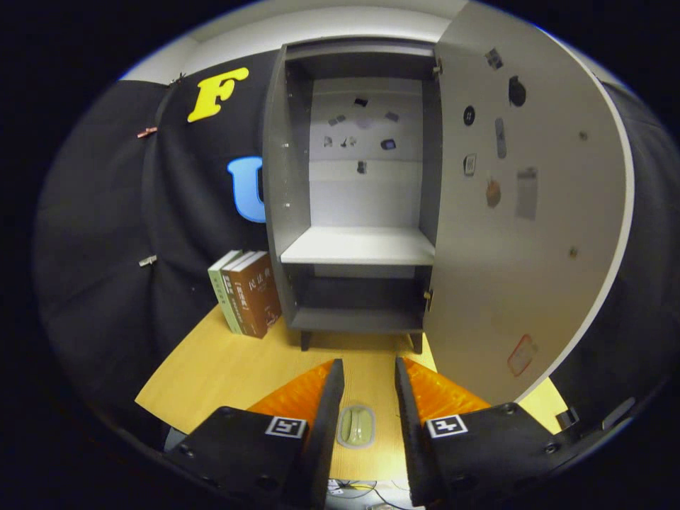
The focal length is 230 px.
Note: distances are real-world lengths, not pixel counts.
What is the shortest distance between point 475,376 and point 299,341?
0.467 meters

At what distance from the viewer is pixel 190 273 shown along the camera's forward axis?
0.827 meters

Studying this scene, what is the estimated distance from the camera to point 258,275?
0.600 meters

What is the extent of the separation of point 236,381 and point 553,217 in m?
0.654

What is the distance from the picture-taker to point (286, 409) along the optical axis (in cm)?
8.3

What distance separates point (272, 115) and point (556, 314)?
507mm

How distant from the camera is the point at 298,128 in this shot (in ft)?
1.682

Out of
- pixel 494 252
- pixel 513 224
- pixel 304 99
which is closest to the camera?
pixel 513 224

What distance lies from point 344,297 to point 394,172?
45.4 cm

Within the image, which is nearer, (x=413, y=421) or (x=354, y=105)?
(x=413, y=421)

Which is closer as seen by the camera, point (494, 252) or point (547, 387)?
point (494, 252)

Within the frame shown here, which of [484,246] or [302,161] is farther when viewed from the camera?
[302,161]

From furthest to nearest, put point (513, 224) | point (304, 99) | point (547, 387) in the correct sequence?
1. point (304, 99)
2. point (547, 387)
3. point (513, 224)

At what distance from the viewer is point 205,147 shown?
0.672 metres

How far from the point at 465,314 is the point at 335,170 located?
596 mm

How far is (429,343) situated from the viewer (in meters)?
0.415

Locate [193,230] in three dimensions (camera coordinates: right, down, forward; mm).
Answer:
(-577, -114, 776)

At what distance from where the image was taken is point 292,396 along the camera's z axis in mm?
94

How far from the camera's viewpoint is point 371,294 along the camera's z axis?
2.055ft

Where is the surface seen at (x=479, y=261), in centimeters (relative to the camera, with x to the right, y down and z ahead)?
(17.1, 0.8, 25.0)

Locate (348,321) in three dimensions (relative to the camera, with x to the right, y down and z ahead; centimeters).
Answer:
(1.6, 17.5, 51.8)

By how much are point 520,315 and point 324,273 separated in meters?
0.632

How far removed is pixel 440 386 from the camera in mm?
92
